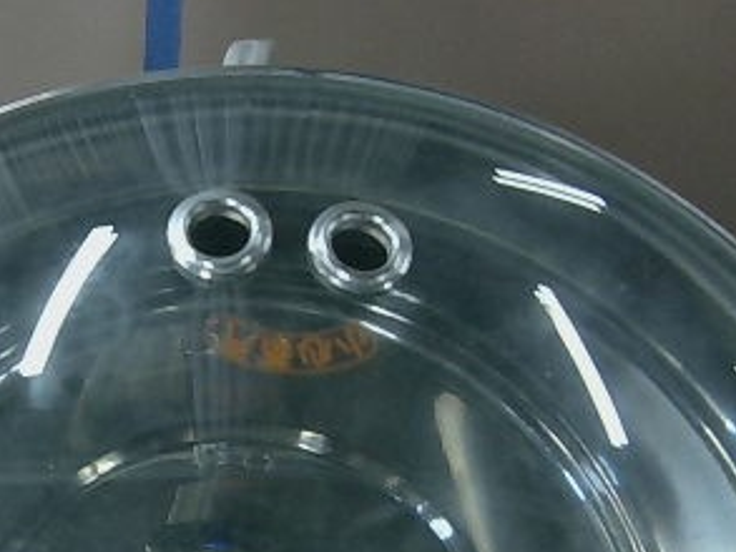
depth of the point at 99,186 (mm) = 199
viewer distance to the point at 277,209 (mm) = 204
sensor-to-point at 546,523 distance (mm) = 214
